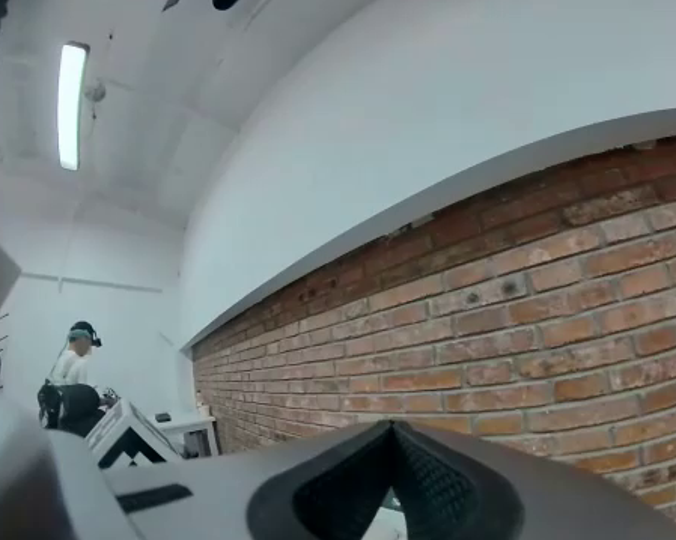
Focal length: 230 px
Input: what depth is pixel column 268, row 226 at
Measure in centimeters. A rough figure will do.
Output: Depth: 97 centimeters.
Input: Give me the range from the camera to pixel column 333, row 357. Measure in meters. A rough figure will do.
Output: It's roughly 0.74 meters from the lens.
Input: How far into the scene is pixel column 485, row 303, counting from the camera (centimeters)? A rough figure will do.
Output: 43 centimeters or so.
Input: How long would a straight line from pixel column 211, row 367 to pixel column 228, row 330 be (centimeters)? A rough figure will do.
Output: Roughly 57 centimeters.
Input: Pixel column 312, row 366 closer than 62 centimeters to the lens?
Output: No.
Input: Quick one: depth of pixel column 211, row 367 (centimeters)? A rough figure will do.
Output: Somewhere near 179 centimeters.
